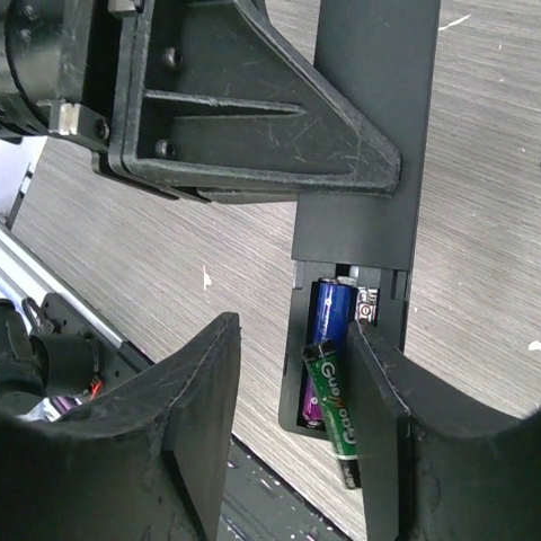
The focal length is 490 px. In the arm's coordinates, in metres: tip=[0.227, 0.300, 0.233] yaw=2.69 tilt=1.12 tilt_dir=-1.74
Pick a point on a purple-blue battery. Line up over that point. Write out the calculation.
Purple-blue battery: pixel (334, 293)
Spot straight below the gripper: (302, 328)
Error right in the image ≈ 0.012 m
Error up in the image ≈ 0.010 m
Image right, in the arm's axes = (cos(yaw), sin(yaw)) = (cos(2.69), sin(2.69)) = (-0.900, 0.436)
Image up, in the arm's axes = (-sin(yaw), cos(yaw)) = (-0.436, -0.900)
Move = error right × image right + error up × image up = 0.012 × (-0.900, 0.436) + 0.010 × (-0.436, -0.900) = (-0.015, -0.004) m
New position = tip + move = (0.227, 0.300) + (-0.015, -0.004) = (0.212, 0.296) m
Length of the move = √((-0.015)² + (-0.004)²) = 0.016 m
Lined up before moving (within 0.02 m)? 0.016 < 0.02, so yes
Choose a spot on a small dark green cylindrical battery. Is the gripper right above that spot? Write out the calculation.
Small dark green cylindrical battery: pixel (321, 352)
Spot straight below the gripper: (302, 328)
Error right in the image ≈ 0.008 m
Error up in the image ≈ -0.007 m
Image right, in the arm's axes = (cos(yaw), sin(yaw)) = (cos(2.69), sin(2.69)) = (-0.900, 0.436)
Image up, in the arm's axes = (-sin(yaw), cos(yaw)) = (-0.436, -0.900)
Move = error right × image right + error up × image up = 0.008 × (-0.900, 0.436) + (-0.007) × (-0.436, -0.900) = (-0.004, 0.010) m
New position = tip + move = (0.227, 0.300) + (-0.004, 0.010) = (0.223, 0.310) m
Length of the move = √((-0.004)² + 0.010²) = 0.011 m
Lined up (within 0.02 m)? 0.011 < 0.02, so yes
